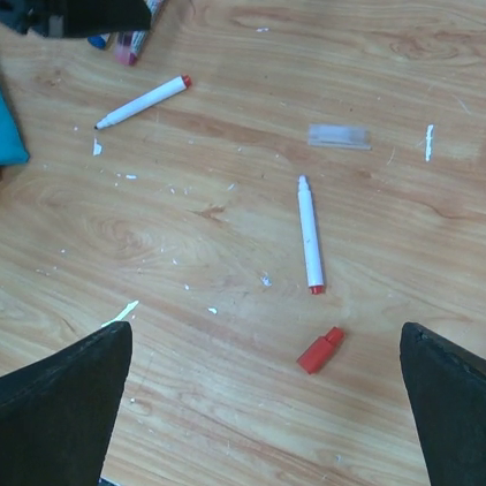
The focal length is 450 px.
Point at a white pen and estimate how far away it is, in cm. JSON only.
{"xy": [313, 267], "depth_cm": 29.6}
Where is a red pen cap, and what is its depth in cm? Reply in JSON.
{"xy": [324, 346], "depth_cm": 28.2}
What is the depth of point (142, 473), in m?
0.306
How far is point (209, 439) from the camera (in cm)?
30.0
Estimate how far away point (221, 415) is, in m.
0.301
